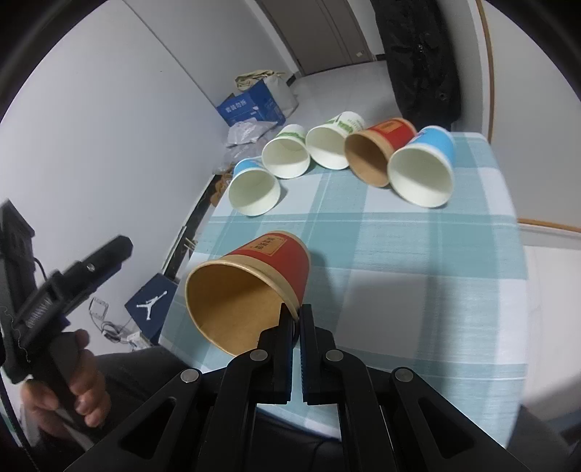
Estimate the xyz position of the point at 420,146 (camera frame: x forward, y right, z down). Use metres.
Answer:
(0.163, 0.111, -0.095)

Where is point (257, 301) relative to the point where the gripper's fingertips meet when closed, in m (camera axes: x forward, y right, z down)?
(0.031, -0.030, -0.001)

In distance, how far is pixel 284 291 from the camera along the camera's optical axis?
0.10m

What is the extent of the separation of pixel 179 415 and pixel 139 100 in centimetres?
134.5

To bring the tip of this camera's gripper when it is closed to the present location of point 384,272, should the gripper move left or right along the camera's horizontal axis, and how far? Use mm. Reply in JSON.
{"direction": "right", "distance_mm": 81}

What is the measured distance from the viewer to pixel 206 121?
1.15 metres

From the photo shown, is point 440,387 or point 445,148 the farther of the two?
point 445,148

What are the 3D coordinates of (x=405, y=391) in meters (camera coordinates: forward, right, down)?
(0.055, 0.034, 0.044)

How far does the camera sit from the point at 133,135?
0.78 meters

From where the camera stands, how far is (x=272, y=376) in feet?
0.23

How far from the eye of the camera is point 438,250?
7.14 inches

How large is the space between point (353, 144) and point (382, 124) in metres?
0.04

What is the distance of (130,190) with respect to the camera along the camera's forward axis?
829 millimetres

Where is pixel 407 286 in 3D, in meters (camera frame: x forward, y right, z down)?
(0.180, 0.099, 0.030)

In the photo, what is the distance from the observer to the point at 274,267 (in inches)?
4.50

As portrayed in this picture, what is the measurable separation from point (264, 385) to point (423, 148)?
207 mm

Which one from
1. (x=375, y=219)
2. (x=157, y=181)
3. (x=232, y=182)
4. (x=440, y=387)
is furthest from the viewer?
(x=157, y=181)

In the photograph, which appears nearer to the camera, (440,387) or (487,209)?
(440,387)

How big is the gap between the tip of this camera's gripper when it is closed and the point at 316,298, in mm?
87

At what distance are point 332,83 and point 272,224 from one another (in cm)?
196.0

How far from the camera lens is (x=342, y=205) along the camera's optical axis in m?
0.26

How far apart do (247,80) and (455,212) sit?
5.437 feet

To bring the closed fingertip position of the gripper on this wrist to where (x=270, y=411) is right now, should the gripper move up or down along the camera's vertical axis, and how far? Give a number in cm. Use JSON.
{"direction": "down", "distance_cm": 11.2}

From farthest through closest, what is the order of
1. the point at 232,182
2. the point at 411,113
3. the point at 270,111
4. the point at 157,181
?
the point at 270,111
the point at 157,181
the point at 411,113
the point at 232,182

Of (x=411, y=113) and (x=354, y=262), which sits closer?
(x=354, y=262)

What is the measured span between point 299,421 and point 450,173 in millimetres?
254

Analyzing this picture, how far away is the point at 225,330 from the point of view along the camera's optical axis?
5.36 inches
